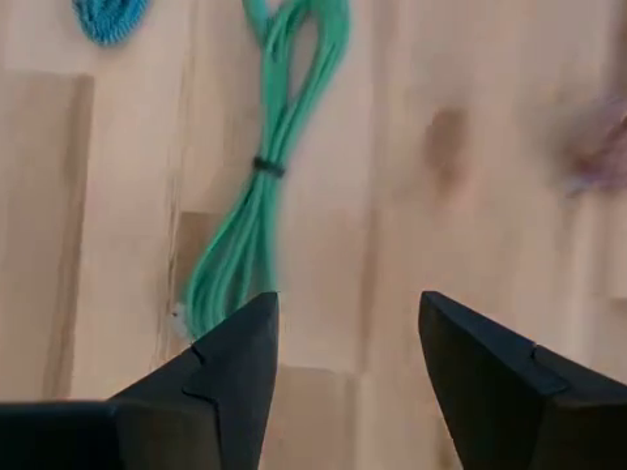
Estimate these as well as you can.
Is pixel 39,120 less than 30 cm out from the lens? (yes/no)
yes
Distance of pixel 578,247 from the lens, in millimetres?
approx. 172 mm
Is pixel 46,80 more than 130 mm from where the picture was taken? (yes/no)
yes
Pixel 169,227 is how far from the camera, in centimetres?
approx. 18.3 cm
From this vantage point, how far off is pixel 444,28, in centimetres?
approx. 17.6 cm
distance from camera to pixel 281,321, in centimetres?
approx. 18.0 cm
